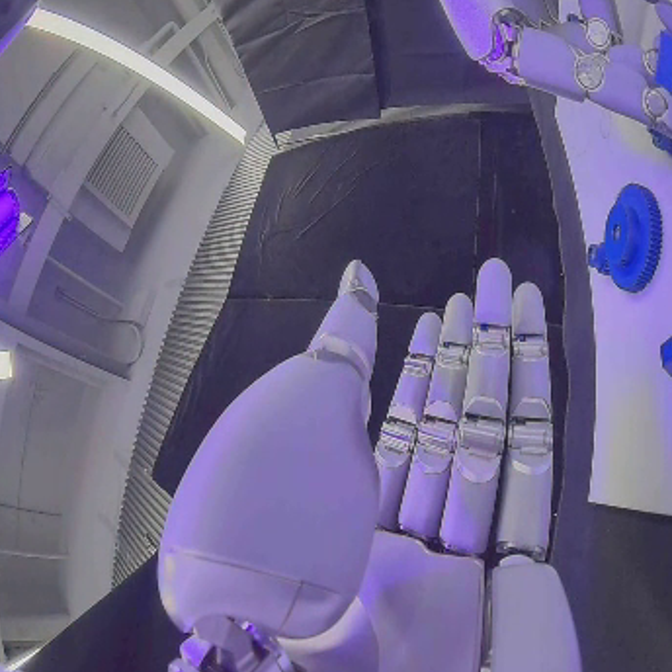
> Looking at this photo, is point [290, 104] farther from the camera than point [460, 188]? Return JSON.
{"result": true}
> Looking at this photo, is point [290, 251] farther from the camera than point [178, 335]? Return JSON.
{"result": false}
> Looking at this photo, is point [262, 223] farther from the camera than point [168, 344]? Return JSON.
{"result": false}
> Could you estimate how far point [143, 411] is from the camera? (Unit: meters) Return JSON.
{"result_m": 1.49}
